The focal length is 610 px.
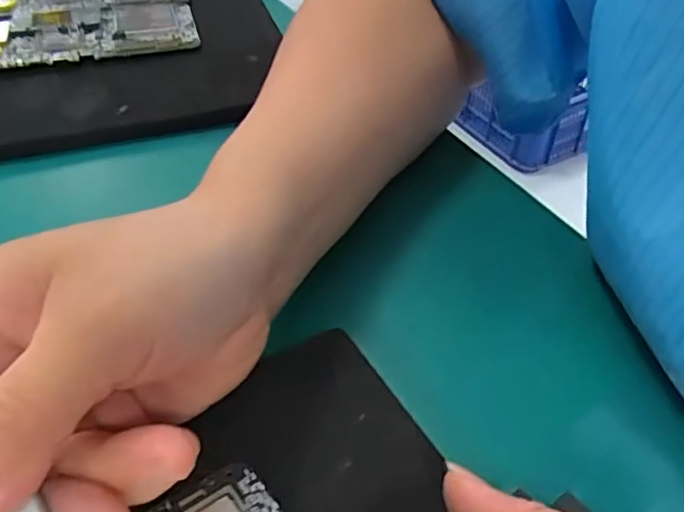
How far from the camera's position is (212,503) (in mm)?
180

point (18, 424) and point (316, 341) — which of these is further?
point (316, 341)

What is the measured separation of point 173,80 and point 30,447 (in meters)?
0.278

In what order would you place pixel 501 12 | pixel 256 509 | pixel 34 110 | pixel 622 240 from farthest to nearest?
pixel 34 110, pixel 501 12, pixel 622 240, pixel 256 509

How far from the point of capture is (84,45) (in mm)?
378

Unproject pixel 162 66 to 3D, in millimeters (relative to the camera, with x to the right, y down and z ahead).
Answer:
(-112, -118, 378)

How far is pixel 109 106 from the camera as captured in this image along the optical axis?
13.42 inches

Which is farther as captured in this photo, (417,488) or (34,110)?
(34,110)

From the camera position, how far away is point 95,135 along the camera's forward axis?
0.328 meters

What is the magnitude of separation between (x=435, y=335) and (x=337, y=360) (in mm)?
52

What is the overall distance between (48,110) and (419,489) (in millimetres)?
280

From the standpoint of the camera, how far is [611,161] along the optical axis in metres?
0.221

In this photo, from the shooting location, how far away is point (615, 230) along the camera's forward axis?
0.740ft

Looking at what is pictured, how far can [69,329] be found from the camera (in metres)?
0.143

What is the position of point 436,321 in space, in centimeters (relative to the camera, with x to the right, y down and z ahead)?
(4.1, 2.9, 26.4)

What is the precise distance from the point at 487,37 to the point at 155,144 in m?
0.184

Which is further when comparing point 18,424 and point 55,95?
point 55,95

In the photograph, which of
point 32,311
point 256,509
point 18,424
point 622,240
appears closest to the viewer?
point 18,424

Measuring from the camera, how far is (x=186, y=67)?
37.9 centimetres

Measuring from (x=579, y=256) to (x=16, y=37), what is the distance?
356 millimetres

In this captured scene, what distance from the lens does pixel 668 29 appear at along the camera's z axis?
0.197m

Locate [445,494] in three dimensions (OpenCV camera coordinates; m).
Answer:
(0.031, 0.071, 0.181)
